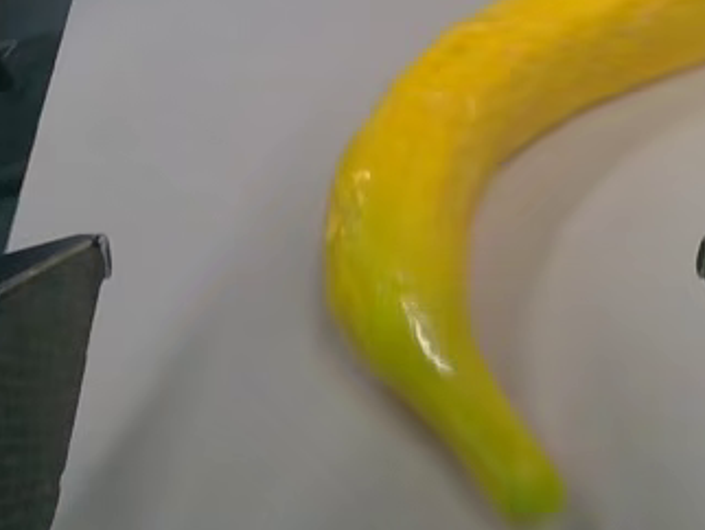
Work out whether the surface at column 668, row 1 or the surface at column 587, row 511 is the more distant one. -> surface at column 668, row 1
Does the surface at column 272, row 384 appear deeper in the image than the surface at column 620, row 526? Reply YES or NO. -> YES
Straight-line distance, the surface at column 213, row 461 to the surface at column 587, row 511 in centimeters? Leave out the unit. -> 6.7
Are the camera and the surface at column 213, row 461 separated by more than 26 centimetres? Reply YES or NO. -> NO
what depth is the surface at column 351, row 222 at
Answer in centimeters. Leave out the unit. -> 15.5
What is the depth value of the surface at column 565, row 220 in centimeters? Leave out the unit. -> 18.3
